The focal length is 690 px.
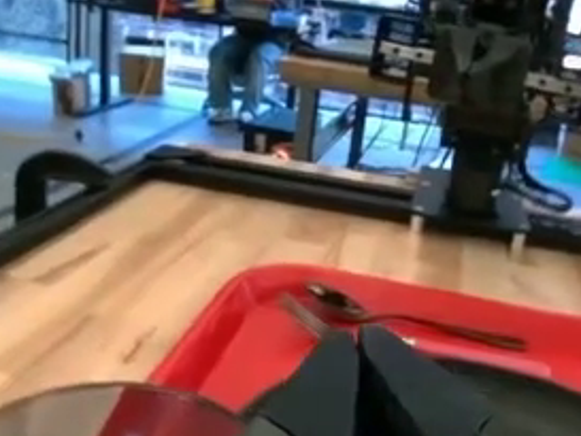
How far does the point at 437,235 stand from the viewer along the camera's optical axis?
0.767 metres

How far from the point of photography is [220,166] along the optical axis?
876 millimetres

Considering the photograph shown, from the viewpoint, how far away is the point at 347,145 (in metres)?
3.368

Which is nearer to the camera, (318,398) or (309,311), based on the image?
(318,398)

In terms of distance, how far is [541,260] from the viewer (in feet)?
2.393

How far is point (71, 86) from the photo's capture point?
4587 mm

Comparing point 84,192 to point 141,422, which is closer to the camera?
point 141,422

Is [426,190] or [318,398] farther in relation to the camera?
[426,190]

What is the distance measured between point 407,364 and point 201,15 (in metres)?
4.607

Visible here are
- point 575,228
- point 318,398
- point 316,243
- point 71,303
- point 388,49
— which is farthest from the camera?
point 575,228

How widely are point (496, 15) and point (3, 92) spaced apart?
4.986 m

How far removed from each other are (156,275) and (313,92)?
1695mm

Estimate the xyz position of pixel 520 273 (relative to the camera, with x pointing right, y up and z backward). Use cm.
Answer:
(23.0, -5.6, -68.7)

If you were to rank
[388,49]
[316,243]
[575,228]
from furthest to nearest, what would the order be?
[575,228] > [316,243] > [388,49]

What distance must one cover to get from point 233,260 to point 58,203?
191mm

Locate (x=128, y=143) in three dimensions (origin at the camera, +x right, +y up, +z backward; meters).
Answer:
(-0.972, 0.445, -4.162)

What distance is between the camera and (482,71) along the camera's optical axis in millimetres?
545

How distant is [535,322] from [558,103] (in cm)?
18.1

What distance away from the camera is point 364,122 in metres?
3.314

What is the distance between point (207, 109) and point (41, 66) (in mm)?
1311

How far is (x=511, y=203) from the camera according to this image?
2.662 feet

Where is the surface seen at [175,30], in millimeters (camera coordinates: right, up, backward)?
(-827, 1346, -5005)

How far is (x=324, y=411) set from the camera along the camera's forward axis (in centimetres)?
7.5
